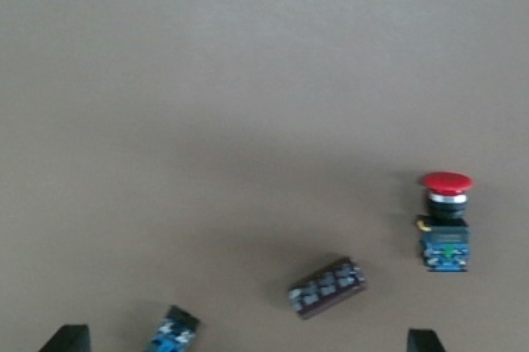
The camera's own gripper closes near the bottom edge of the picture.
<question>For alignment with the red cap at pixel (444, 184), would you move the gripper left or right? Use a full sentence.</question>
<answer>Relative to the gripper, the red cap at pixel (444, 184) is on the right.</answer>
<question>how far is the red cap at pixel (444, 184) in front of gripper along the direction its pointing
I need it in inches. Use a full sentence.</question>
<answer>Measured along the approach axis, the fingertips are short of the red cap at pixel (444, 184) by 11 inches.</answer>
